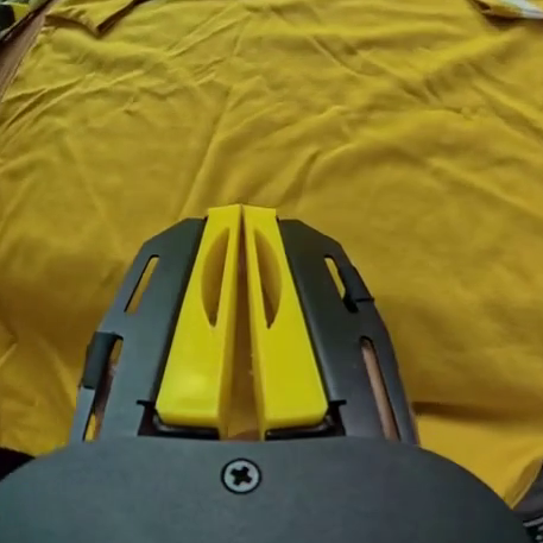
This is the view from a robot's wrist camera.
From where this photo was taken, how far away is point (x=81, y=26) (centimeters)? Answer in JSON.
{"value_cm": 27.2}
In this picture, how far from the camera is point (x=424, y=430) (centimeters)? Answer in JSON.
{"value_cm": 16.8}
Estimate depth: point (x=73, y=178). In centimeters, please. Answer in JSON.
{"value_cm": 22.7}
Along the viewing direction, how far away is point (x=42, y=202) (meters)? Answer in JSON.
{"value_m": 0.230}
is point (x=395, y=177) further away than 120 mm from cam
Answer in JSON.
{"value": true}
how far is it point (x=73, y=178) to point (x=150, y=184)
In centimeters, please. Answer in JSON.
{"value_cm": 8.0}
